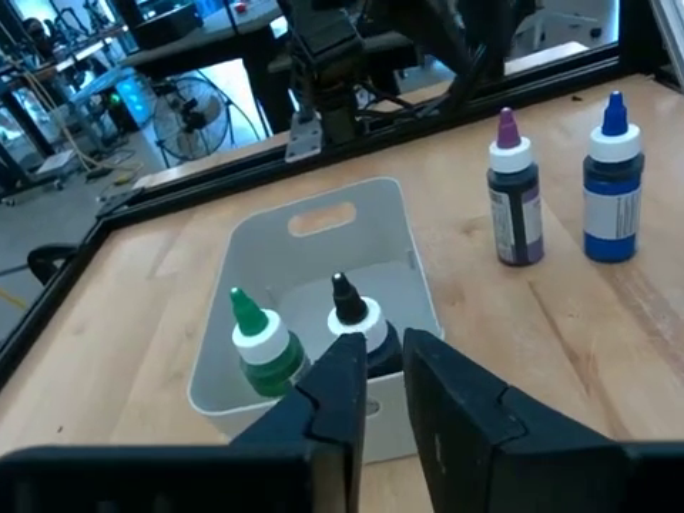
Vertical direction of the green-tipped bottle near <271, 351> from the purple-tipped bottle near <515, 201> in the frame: down
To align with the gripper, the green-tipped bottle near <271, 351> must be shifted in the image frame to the right.
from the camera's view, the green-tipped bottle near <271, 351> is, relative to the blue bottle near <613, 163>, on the left.
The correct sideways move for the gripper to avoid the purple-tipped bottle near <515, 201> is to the left.
